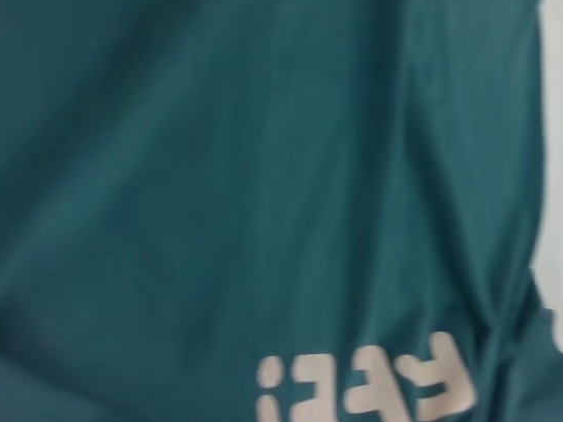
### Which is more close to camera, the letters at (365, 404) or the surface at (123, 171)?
The surface at (123, 171).

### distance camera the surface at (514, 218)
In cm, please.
Approximately 45.4 centimetres.

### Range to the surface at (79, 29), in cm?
Approximately 21.6 centimetres.

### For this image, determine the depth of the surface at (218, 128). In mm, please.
Approximately 260 millimetres.

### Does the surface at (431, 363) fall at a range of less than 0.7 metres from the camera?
Yes.

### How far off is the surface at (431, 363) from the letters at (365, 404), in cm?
Approximately 6.2 centimetres.

